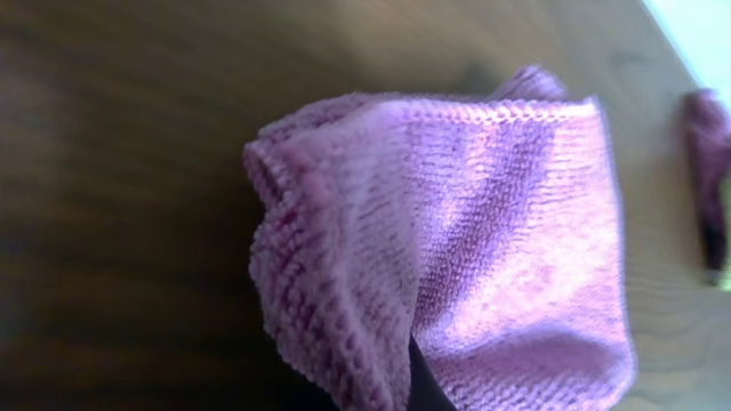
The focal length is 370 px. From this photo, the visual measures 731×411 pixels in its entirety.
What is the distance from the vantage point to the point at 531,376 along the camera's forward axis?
0.361 feet

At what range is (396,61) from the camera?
0.129 meters

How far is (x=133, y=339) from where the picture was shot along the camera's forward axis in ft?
0.238

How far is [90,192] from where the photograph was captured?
0.071 metres

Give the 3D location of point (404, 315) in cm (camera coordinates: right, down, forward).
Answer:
(0.7, 2.3, 7.7)

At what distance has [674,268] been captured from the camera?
13.17 inches

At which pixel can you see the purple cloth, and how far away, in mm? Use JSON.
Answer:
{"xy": [480, 251], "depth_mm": 107}

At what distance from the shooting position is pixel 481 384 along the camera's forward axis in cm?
10.2

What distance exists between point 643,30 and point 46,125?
1.532 feet

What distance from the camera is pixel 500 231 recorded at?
0.358 feet

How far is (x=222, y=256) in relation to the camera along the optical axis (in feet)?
0.279

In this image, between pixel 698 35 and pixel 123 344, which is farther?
pixel 698 35

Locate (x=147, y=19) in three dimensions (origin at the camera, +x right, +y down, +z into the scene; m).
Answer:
(-0.048, -0.041, 0.080)

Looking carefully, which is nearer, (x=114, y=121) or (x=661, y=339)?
(x=114, y=121)

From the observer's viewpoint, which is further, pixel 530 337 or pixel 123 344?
pixel 530 337

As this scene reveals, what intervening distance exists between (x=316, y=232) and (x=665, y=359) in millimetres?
351

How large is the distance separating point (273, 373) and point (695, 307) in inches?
17.90

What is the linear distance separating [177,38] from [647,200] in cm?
35.0
